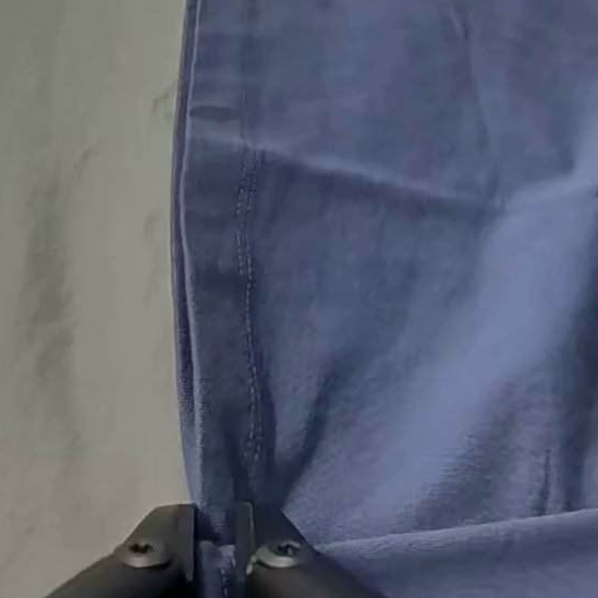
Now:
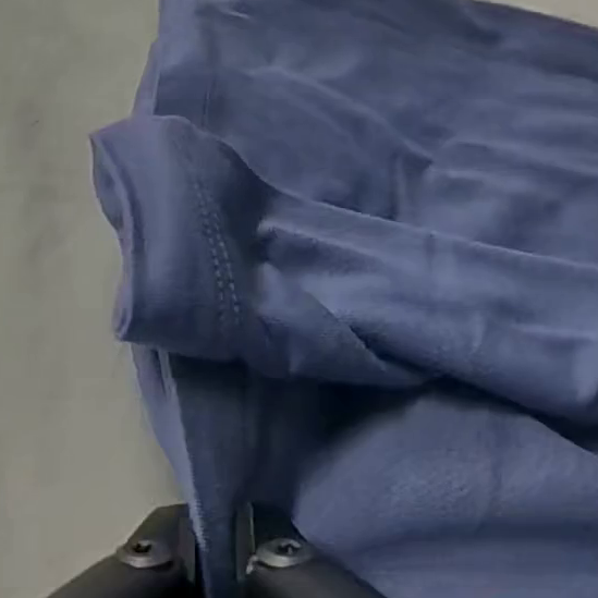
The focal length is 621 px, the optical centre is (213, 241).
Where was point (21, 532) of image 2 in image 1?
[148, 9]
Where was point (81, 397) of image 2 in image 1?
out of view
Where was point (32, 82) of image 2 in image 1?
out of view
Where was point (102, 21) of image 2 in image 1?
out of view
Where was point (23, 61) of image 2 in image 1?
out of view
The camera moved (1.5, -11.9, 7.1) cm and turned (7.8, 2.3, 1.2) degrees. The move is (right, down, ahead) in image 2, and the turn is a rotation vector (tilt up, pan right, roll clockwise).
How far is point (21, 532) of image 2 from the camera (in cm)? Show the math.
Match in image 1: (148, 9)
Lens distortion: too large to triangulate
Depth by eye ~ 13.4 cm
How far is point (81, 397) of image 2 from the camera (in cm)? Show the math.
Match in image 1: out of view, so can't triangulate
Depth by eye ~ 15.5 cm
